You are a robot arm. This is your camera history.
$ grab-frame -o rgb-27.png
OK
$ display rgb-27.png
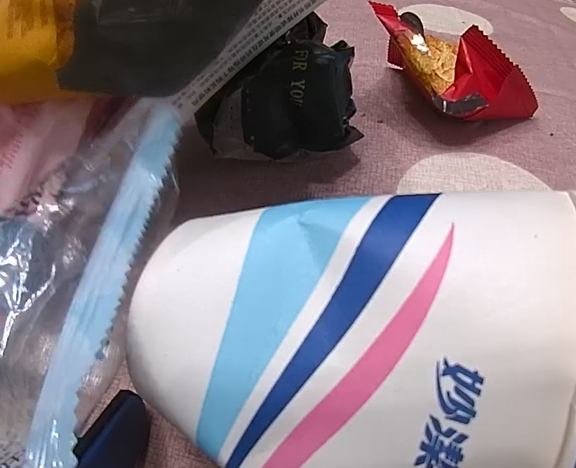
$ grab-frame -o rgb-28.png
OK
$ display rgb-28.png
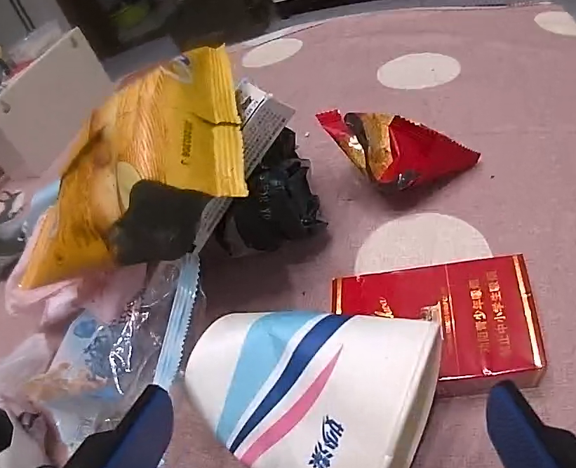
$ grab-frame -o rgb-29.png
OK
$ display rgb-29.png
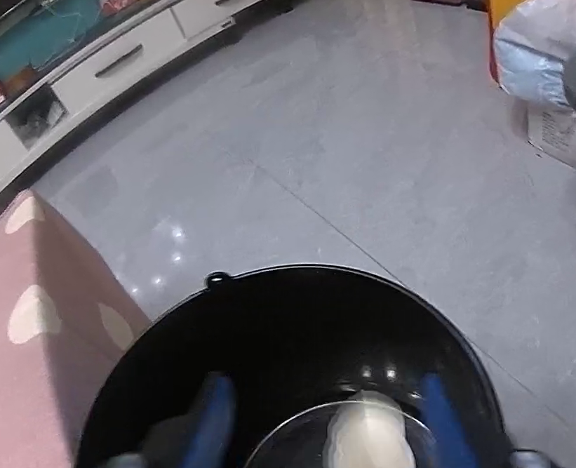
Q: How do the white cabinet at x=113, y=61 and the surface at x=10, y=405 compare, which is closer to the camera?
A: the surface at x=10, y=405
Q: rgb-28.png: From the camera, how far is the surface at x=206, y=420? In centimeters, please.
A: 16.0 cm
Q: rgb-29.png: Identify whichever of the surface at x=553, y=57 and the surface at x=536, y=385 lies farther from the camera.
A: the surface at x=553, y=57
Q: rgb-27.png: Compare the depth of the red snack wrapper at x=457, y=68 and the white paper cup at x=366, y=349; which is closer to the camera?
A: the white paper cup
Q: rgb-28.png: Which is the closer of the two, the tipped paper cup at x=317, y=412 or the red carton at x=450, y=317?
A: the tipped paper cup
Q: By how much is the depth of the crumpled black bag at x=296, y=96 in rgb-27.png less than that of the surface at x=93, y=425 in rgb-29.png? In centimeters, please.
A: 7.6 cm
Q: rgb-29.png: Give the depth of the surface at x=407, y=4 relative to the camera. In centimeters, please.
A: 164.1 cm
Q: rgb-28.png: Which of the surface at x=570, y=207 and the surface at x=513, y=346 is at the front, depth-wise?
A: the surface at x=513, y=346
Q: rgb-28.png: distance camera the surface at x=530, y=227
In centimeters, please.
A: 20.5 cm
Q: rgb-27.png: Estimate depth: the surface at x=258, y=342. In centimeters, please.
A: 7.5 cm
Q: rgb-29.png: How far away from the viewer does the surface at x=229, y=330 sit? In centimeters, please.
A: 25.7 cm
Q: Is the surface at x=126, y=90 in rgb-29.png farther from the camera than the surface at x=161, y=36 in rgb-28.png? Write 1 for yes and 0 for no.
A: 0
